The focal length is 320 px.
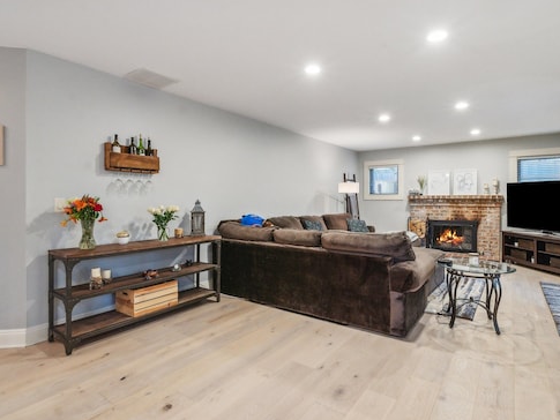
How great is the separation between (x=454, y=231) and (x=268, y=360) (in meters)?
6.07

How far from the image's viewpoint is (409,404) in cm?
198

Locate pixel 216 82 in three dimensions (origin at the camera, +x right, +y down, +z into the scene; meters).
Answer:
(-0.70, -1.44, 3.60)

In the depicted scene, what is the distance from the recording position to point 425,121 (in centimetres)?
518

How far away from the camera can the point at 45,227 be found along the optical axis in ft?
9.92

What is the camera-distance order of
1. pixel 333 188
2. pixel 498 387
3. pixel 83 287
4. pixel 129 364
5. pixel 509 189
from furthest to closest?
1. pixel 333 188
2. pixel 509 189
3. pixel 83 287
4. pixel 129 364
5. pixel 498 387

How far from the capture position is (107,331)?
122 inches

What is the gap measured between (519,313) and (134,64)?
15.8ft

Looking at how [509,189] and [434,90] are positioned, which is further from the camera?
[509,189]

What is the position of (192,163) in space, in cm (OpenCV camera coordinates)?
(-115, -62, 427)

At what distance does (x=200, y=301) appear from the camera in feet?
13.2

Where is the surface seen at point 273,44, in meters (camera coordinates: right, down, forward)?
(-0.05, -1.40, 2.67)

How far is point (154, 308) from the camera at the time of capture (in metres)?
3.38

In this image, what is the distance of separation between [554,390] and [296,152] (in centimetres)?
505

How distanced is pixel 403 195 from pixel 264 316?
5.56 m

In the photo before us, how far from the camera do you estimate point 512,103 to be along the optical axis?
13.6ft

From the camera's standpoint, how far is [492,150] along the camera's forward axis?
21.6 ft

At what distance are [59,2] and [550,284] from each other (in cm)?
645

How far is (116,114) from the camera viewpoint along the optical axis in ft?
11.5

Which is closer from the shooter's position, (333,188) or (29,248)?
(29,248)

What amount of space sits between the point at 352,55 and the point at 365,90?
98cm

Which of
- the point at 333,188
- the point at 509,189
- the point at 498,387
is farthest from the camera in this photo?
the point at 333,188

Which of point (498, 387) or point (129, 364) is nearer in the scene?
point (498, 387)
